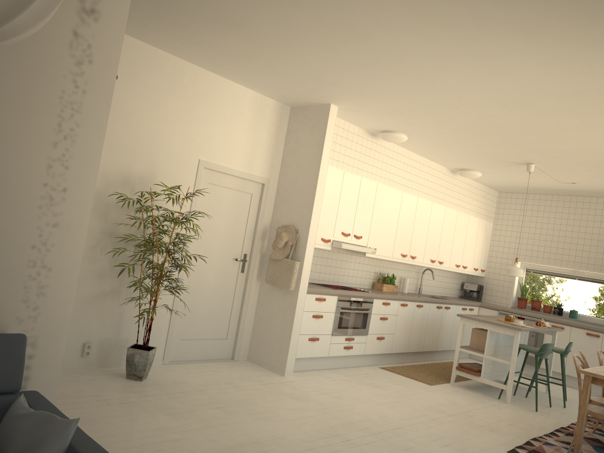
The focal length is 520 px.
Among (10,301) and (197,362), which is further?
(197,362)

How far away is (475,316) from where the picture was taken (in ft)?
21.3

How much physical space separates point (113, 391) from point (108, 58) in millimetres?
2621

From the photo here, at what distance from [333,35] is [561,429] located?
4319 mm

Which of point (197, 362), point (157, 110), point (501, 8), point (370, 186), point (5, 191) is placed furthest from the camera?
point (370, 186)

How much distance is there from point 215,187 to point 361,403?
2551mm

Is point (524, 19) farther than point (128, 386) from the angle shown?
No

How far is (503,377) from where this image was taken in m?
6.61

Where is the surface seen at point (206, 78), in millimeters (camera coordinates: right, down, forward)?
(-934, -1410, 5126)

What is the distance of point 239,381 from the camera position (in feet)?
16.2

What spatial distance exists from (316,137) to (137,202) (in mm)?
2113

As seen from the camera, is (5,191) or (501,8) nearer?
(5,191)

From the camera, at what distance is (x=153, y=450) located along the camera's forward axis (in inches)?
124

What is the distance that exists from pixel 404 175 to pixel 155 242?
152 inches

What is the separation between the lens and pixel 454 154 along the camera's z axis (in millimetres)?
6921

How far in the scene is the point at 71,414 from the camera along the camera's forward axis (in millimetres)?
3466

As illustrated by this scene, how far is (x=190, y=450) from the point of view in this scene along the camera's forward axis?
127 inches

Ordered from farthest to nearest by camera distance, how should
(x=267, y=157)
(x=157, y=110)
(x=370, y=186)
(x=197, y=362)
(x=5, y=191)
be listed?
1. (x=370, y=186)
2. (x=267, y=157)
3. (x=197, y=362)
4. (x=157, y=110)
5. (x=5, y=191)

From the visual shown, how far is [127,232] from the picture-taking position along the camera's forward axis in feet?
15.3

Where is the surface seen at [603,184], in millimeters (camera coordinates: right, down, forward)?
(4147, -528, 7203)

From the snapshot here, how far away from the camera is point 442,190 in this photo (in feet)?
25.9

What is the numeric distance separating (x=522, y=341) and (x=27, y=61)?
6633 millimetres

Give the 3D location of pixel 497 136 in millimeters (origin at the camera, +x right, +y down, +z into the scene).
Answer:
(2135, -940, 5710)
